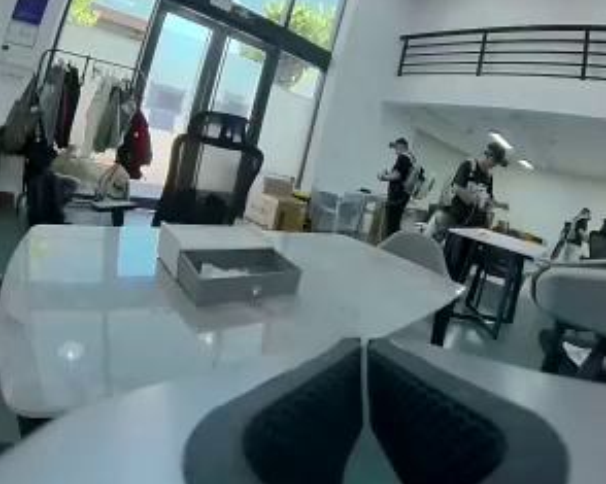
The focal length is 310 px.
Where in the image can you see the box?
[227, 270]

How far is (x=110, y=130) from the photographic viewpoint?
264.6 cm

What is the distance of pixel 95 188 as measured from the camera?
3.144 m

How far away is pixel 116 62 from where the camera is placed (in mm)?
2806

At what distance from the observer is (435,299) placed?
2.645ft

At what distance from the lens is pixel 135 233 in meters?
0.834

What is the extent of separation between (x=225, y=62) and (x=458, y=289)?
12.671 feet

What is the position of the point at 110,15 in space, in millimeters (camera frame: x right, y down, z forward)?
(-2133, -2239, 2559)

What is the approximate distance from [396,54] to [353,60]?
1.052 m

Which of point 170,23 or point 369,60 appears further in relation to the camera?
point 369,60

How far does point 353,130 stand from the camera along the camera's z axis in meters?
4.657

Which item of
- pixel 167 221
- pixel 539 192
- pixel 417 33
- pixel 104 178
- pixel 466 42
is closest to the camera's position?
pixel 167 221

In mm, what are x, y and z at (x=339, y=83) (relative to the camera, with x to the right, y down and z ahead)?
(486, -2360, 4228)

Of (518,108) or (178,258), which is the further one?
(518,108)

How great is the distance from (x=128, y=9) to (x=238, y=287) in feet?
12.084

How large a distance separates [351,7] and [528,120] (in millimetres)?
3209

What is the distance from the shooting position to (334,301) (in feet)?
2.339

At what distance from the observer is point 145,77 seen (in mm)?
3054
